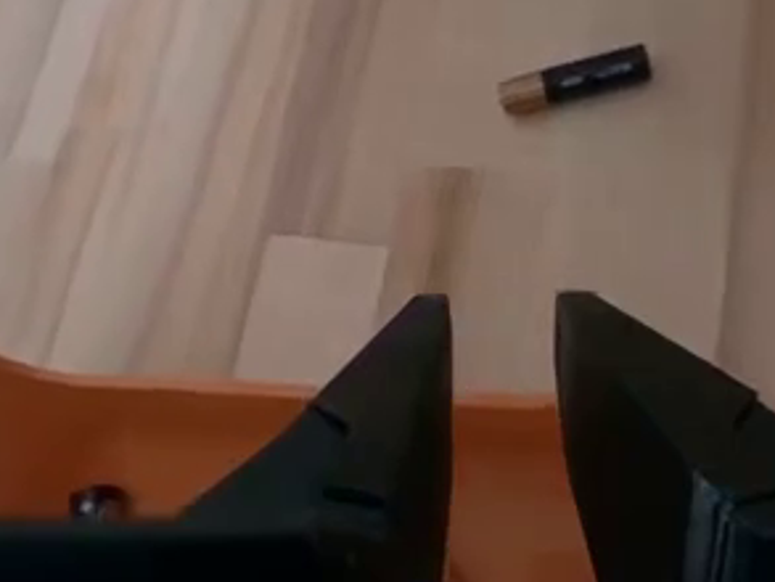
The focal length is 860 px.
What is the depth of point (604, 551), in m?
0.09
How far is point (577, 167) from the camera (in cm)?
24.0
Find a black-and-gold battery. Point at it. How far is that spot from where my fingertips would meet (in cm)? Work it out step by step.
Where the fingertips would meet: at (492, 335), depth ≈ 11.0 cm
Black-and-gold battery: at (580, 80), depth ≈ 24.1 cm
Forward = object depth - fingertip depth = 24.1 - 11.0 = 13.1 cm
Right of the fingertips ≈ 3.7 cm
Down from the fingertips ≈ -4.8 cm
Straight-line distance = sqrt(forward^2 + right^2 + down^2) = sqrt(13.1^2 + 3.7^2 + (-4.8)^2) = 14.4 cm
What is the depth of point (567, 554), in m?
0.20
